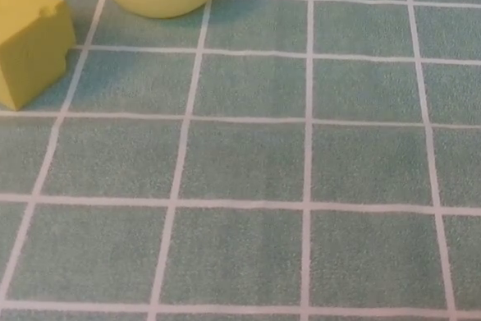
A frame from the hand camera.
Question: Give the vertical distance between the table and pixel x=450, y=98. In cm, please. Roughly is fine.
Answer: 0 cm

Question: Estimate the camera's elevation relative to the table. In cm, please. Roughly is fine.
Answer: 23 cm

